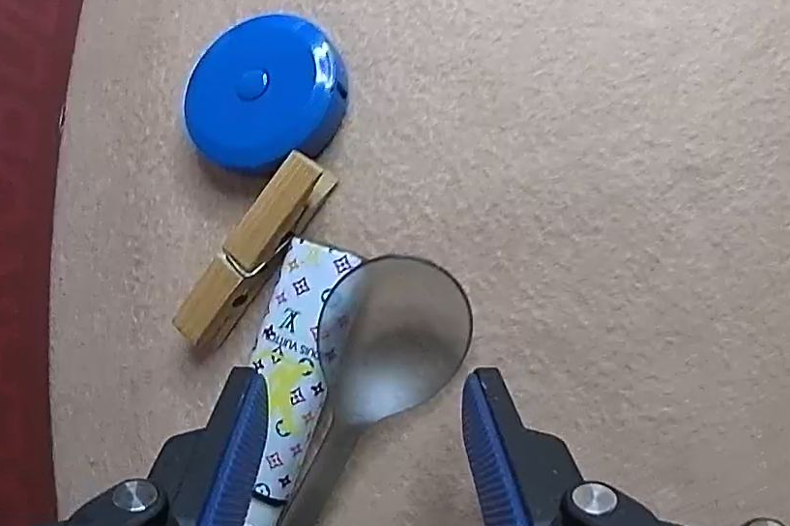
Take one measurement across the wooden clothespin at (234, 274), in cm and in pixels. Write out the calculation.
Physical span ≈ 6.1 cm
Edge pixels: (186, 342), (316, 162)
Span in pixels = √((316 - 186)² + (342 - 162)²) = 222 px
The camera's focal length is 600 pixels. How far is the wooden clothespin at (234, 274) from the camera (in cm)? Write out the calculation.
Distance from the camera = focal length × physical span / span in pixels = 600 × 6.1 / 222 = 16.5 cm
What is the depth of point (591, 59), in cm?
15.3
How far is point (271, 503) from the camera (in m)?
0.14
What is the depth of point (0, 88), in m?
0.18
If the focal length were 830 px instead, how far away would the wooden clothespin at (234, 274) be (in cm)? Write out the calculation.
Distance from the camera = focal length × physical span / span in pixels = 830 × 6.1 / 222 = 22.8 cm
